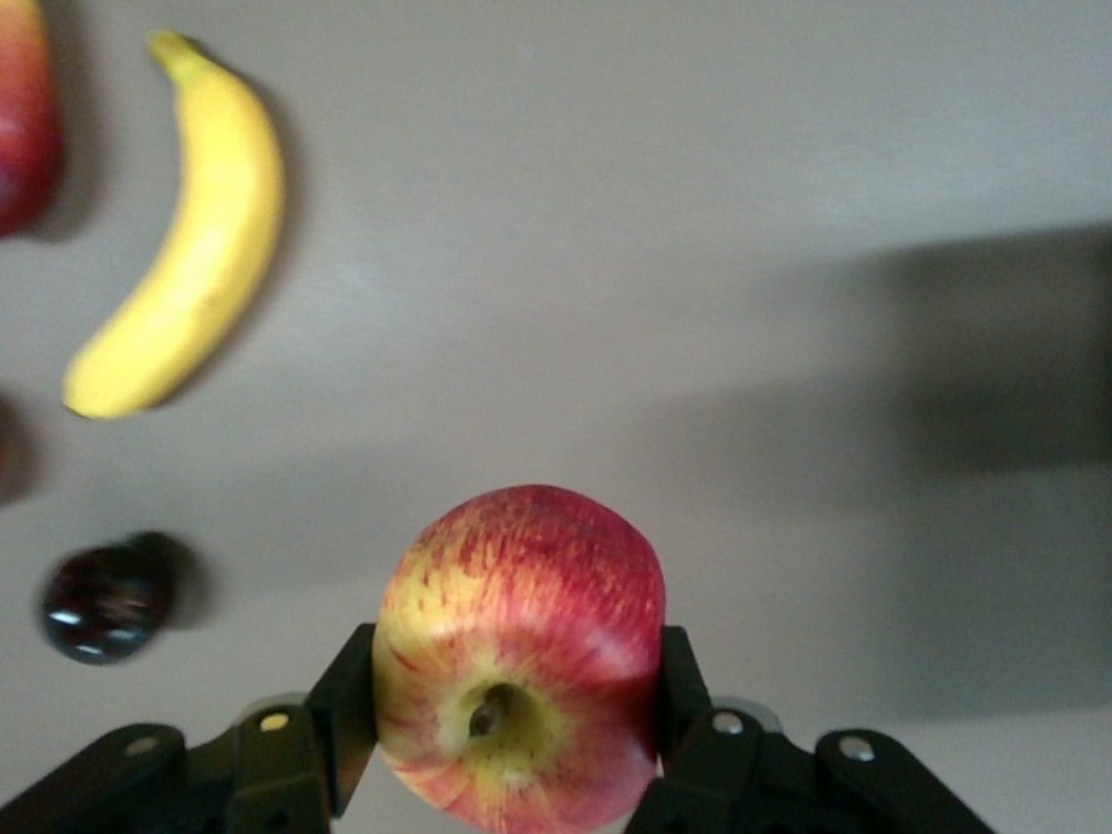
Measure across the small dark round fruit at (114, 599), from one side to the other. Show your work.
True size: about 5.7 cm
Edges: (98, 547), (131, 655)
Size in the image = sqrt((131 - 98)^2 + (655 - 547)^2) = 113 px
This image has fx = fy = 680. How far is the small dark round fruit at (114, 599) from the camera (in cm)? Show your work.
Distance = focal length * true size / size in the image = 680 * 5.7 / 113 = 34.3 cm
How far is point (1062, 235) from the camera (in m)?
0.32
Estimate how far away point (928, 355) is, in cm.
33.2
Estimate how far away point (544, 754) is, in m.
0.13
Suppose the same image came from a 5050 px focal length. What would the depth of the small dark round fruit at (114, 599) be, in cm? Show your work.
Distance = focal length * true size / size in the image = 5050 * 5.7 / 113 = 254.7 cm
